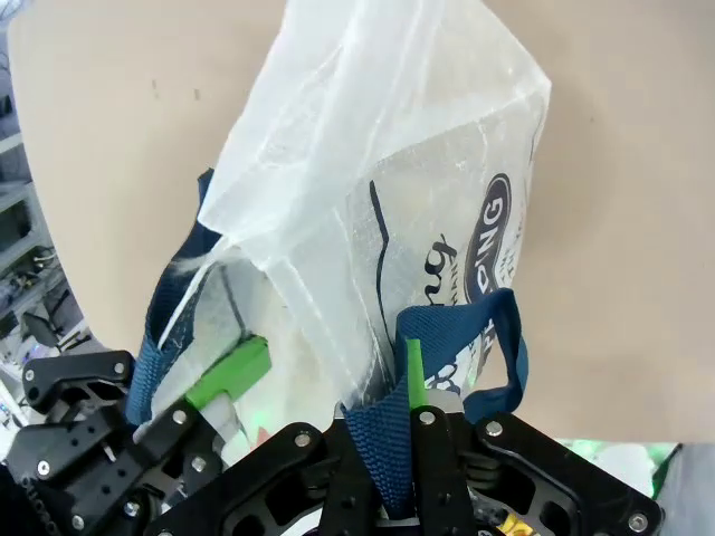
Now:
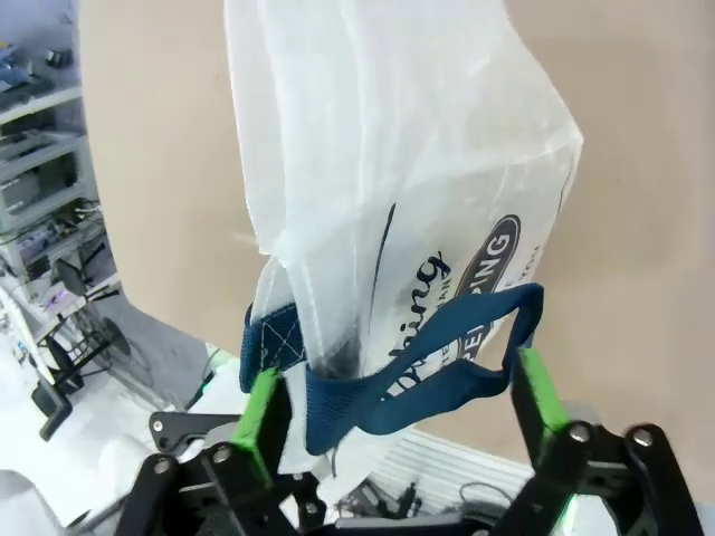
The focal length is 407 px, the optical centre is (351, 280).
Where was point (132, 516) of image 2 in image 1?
on the gripper
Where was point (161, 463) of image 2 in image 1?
on the gripper
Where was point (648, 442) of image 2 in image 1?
on the gripper
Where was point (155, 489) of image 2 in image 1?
on the gripper
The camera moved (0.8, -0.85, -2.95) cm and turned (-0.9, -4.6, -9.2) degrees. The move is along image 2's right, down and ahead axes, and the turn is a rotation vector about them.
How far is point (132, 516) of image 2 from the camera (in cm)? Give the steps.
Match in image 1: it moves with the camera, so can't triangulate
Depth by eye ≈ 7.3 cm
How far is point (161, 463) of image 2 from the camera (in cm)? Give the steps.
Match in image 1: it moves with the camera, so can't triangulate
Depth by eye ≈ 9.0 cm
